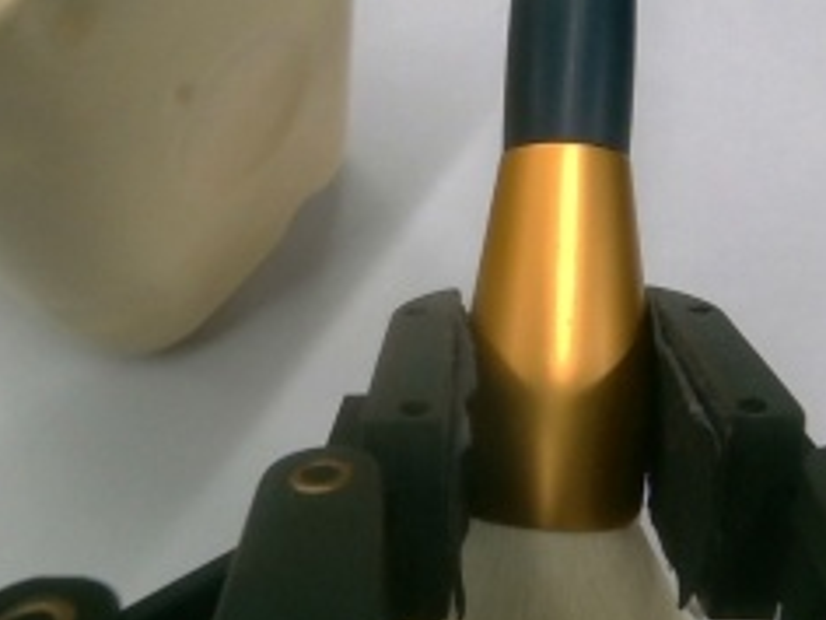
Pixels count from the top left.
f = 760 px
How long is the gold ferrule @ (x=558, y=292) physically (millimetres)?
about 39 mm
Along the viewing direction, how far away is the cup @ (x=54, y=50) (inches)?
about 3.2 in
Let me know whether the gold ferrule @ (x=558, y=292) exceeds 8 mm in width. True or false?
true
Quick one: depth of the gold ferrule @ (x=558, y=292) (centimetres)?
about 7.7 cm
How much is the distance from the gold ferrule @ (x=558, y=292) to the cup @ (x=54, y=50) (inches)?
about 2.3 in
